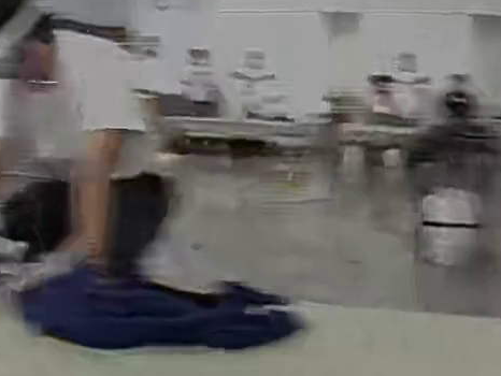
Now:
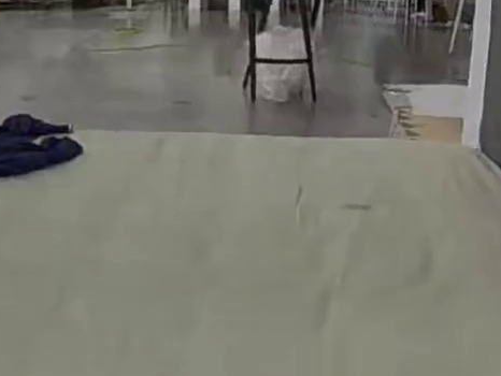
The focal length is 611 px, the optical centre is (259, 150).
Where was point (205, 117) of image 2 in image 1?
[377, 279]
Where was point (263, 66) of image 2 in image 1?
[433, 228]
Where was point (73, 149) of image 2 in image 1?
[291, 324]
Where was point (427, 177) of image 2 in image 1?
out of view
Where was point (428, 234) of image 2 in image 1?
out of view
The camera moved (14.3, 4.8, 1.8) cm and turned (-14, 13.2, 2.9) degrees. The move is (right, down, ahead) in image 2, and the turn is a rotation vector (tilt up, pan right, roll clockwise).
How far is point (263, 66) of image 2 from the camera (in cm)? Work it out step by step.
In image 1: (433, 228)
Lens distortion: too large to triangulate
Depth by eye ≈ 324.0 cm
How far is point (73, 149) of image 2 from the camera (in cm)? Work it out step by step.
In image 1: (291, 324)
Lens distortion: too large to triangulate
Depth by eye ≈ 100.2 cm
